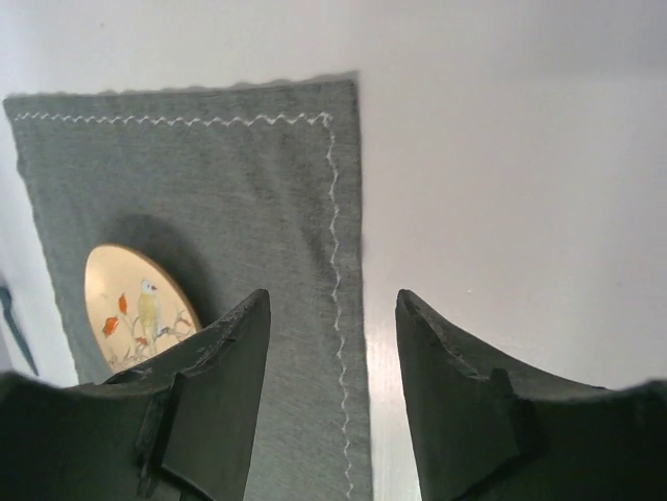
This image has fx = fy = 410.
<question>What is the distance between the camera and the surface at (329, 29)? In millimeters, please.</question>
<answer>228 millimeters.</answer>
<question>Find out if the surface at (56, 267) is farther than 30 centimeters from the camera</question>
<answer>Yes.</answer>
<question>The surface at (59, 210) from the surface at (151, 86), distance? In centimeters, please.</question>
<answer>25.0 centimeters.</answer>
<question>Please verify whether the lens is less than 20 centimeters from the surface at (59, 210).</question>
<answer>No.</answer>
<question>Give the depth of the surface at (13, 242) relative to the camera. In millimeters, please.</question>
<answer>592 millimeters.</answer>
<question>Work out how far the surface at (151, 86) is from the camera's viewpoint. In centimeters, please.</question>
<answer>32.4 centimeters.</answer>
